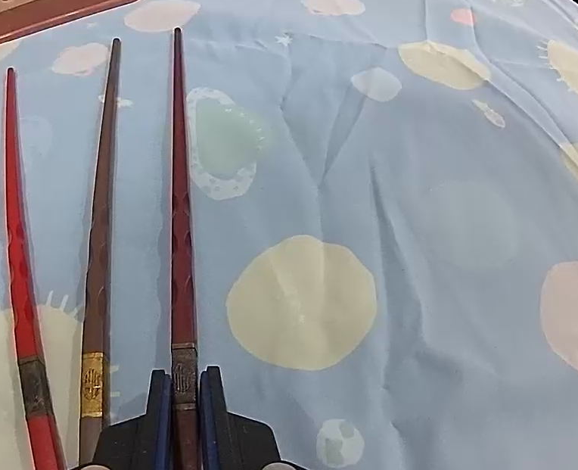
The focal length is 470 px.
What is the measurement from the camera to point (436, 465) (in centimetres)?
11.0

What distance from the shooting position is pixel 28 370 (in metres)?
0.12

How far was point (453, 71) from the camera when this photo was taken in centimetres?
22.5

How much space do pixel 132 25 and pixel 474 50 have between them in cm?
20.6

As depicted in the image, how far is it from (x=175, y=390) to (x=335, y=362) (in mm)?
45

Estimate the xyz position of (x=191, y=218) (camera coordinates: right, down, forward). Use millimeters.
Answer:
(-34, -6, 162)

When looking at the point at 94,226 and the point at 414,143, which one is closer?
the point at 94,226

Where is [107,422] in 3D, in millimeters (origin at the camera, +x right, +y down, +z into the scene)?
(-48, 51, 114)

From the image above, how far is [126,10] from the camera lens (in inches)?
10.88

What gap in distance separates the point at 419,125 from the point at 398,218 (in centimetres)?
5.6

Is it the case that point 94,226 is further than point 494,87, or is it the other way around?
point 494,87

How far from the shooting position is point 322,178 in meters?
0.18

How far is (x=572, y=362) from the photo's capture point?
0.425 feet

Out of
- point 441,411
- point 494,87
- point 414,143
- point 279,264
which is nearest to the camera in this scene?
point 441,411

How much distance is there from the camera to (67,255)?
15.0 centimetres

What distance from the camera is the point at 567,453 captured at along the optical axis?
110 mm

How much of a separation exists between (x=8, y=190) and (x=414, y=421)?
0.17 m

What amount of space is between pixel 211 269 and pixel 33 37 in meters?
0.23

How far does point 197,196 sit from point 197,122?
0.04 metres

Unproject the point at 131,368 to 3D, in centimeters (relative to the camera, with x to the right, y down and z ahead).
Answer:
(-4.4, 3.8, 12.5)

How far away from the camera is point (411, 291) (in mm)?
145

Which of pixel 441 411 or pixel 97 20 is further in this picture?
pixel 97 20

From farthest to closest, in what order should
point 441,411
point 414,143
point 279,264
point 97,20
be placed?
point 97,20
point 414,143
point 279,264
point 441,411
